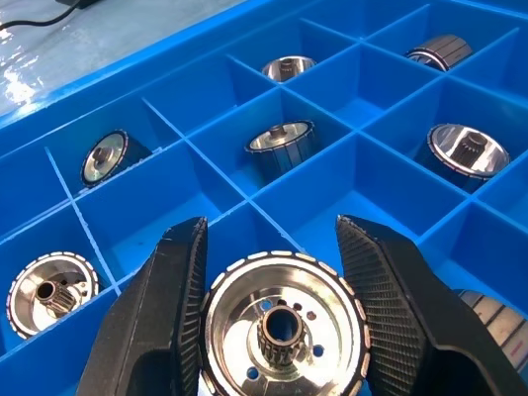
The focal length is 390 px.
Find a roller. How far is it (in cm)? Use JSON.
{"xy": [286, 296], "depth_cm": 9.1}
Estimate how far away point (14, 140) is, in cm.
17.9
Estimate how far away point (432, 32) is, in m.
0.215
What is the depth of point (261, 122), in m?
0.198
